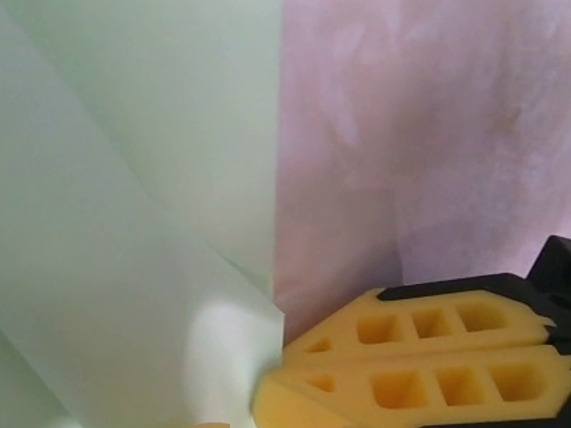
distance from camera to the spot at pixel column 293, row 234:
12.0 centimetres
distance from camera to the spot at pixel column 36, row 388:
8.6 centimetres
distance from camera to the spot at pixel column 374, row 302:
12.5 centimetres
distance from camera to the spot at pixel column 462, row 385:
9.8 centimetres
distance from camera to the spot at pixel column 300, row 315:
13.0 centimetres
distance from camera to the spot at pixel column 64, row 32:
7.6 centimetres
